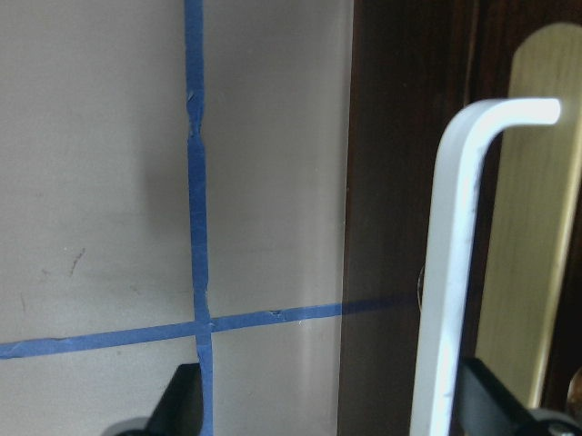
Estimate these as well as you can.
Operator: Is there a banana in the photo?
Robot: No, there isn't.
Operator: How far from the camera would you say point x=75, y=30 is (metres)? Just the number.
Robot: 0.219
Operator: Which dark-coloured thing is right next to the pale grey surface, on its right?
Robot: A dark brown panel
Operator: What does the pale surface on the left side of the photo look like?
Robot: It is a flat, light grey surface with strips of blue tape crossing on it.
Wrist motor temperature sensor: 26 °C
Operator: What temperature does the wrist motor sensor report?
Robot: The wrist motor sensor reports 26 °C.
Operator: Tell me how far into the scene the white bent handle at x=446, y=272 sits, measured from the camera. Measure in metres. Just the number.
Robot: 0.135
